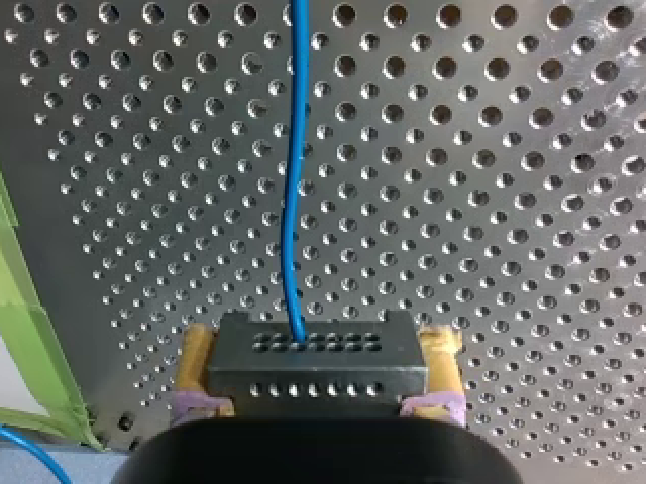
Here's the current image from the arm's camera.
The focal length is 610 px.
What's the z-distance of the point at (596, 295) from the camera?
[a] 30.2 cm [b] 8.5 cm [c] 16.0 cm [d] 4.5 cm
[a] 30.2 cm
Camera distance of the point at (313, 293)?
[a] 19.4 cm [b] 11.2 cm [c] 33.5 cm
[c] 33.5 cm
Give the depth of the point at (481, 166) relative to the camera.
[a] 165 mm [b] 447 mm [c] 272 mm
[c] 272 mm
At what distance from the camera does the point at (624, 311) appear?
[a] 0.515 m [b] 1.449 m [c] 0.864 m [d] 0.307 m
[d] 0.307 m
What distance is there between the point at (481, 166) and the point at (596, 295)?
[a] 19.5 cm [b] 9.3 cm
[b] 9.3 cm
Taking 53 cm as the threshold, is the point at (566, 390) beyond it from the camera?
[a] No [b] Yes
[a] No
